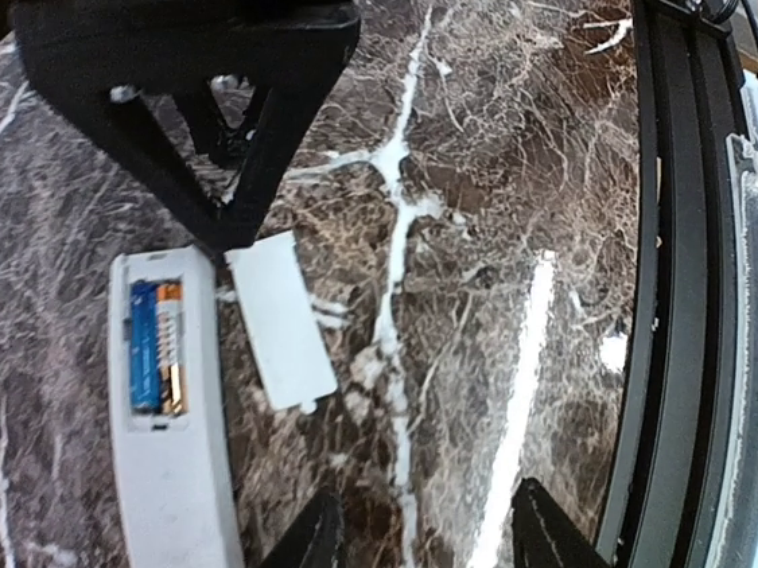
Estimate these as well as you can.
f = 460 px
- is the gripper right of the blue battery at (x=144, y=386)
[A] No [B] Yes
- [B] Yes
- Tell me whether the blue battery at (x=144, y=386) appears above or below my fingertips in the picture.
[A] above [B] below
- [A] above
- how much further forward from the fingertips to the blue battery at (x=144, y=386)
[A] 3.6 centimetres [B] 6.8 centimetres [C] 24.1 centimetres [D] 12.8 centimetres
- [A] 3.6 centimetres
